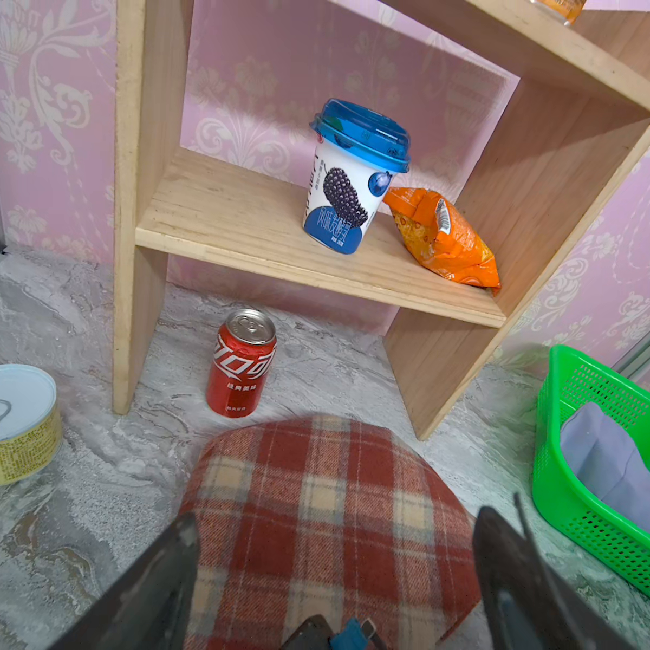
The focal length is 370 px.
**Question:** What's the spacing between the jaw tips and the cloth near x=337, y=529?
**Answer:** Roughly 269 mm.

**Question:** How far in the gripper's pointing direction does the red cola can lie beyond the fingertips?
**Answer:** Roughly 274 mm.

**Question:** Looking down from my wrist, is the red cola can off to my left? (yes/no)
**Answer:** Yes.

